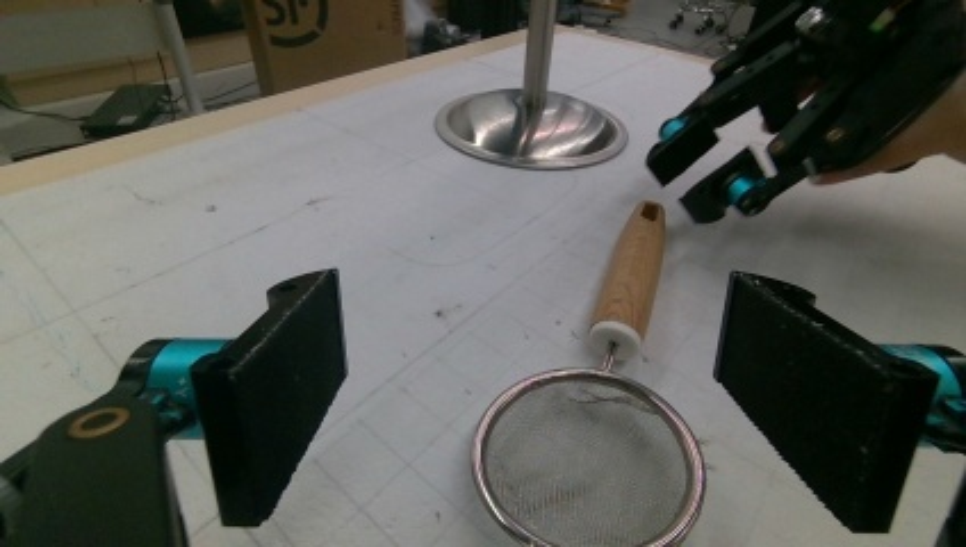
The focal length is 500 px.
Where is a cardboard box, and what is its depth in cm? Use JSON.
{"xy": [320, 39], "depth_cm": 169.0}
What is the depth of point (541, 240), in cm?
26.9
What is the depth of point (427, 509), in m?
0.152
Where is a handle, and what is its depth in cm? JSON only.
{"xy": [625, 301], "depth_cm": 20.1}
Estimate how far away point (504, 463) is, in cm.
16.6
